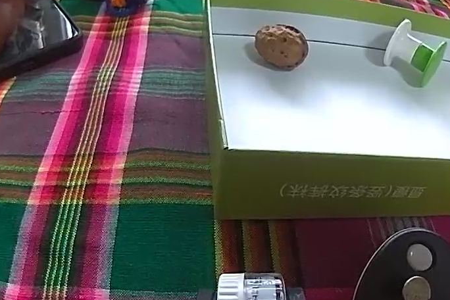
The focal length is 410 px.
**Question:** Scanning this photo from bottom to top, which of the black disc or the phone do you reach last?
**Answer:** the phone

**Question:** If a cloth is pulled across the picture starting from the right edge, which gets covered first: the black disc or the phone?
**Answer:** the black disc

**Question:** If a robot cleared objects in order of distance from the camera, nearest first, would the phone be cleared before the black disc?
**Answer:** no

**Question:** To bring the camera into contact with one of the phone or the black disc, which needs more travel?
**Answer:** the phone

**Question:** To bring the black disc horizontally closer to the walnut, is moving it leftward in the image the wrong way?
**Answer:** no

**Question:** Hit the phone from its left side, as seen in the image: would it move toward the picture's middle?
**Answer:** yes

